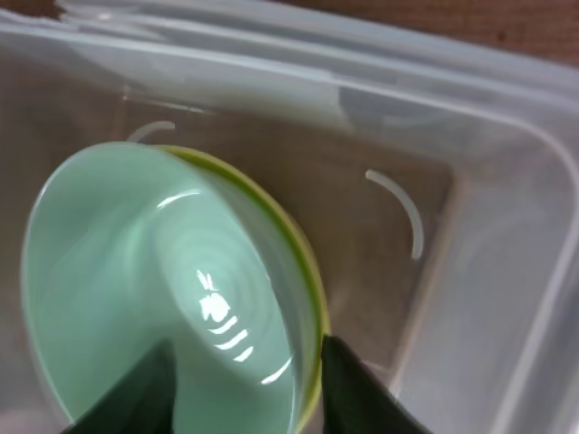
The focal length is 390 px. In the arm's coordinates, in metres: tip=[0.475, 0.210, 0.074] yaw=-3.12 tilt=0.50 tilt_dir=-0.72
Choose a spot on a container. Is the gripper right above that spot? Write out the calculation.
Container: pixel (319, 97)
Going straight down, the gripper lands at: (309, 279)
Offset right in the picture ≈ 0.003 m
Offset up in the picture ≈ 0.077 m
Picture right, in the arm's axes = (cos(yaw), sin(yaw)) = (cos(-3.12), sin(-3.12)) = (-1.000, -0.022)
Picture up, in the arm's axes = (-sin(yaw), cos(yaw)) = (0.022, -1.000)
Move = offset right × picture right + offset up × picture up = 0.003 × (-1.000, -0.022) + 0.077 × (0.022, -1.000) = (-0.001, -0.077) m
New position = tip + move = (0.475, 0.210) + (-0.001, -0.077) = (0.474, 0.133) m
Distance to move = √((-0.001)² + (-0.077)²) = 0.077 m
Lined up (within 0.02 m)? 0.077 ≥ 0.02, so no
